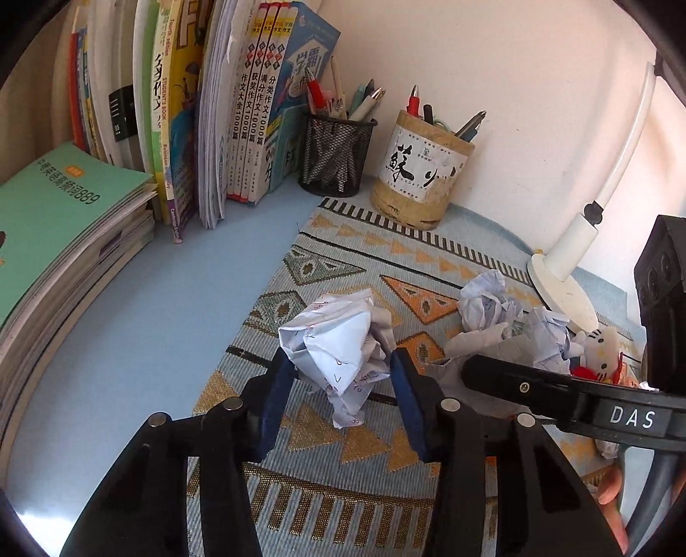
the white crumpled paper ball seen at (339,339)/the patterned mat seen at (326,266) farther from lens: The patterned mat
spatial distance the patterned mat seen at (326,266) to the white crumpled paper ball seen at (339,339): 0.121 meters
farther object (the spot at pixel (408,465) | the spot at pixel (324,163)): The spot at pixel (324,163)
